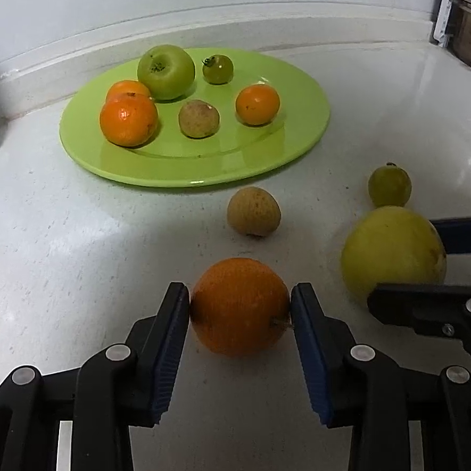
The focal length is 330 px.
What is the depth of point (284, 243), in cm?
17.7
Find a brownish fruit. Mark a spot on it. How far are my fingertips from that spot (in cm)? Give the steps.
Where the fingertips would meet: at (238, 294), depth ≈ 13.1 cm
Brownish fruit: at (253, 211), depth ≈ 16.6 cm
Forward = object depth − fingertip depth = 16.6 − 13.1 = 3.5 cm
Right of the fingertips ≈ 0.8 cm
Down from the fingertips ≈ -3.4 cm
Straight-line distance = √(forward² + right² + down²) = √(3.5² + 0.8² + (-3.4)²) = 4.9 cm
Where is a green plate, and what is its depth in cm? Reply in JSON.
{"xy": [241, 151], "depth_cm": 21.2}
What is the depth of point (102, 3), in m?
0.264
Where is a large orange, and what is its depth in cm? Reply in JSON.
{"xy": [129, 115], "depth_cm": 20.5}
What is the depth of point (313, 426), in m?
0.111
